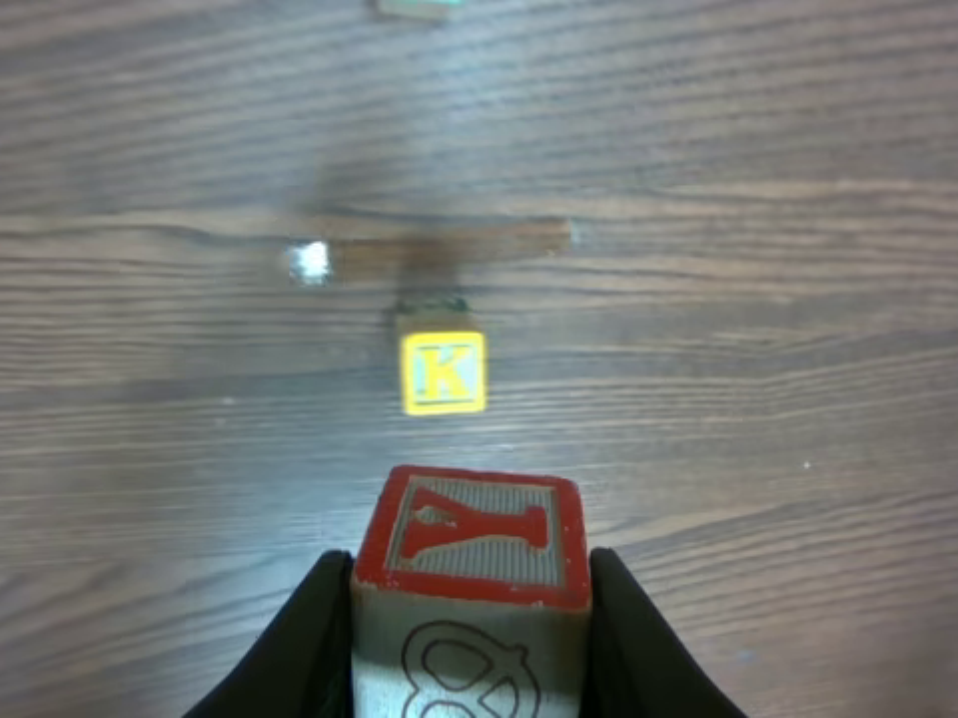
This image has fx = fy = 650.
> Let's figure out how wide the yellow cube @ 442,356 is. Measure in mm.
Around 30 millimetres, I'd say.
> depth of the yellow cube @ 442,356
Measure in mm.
Its depth is about 230 millimetres.
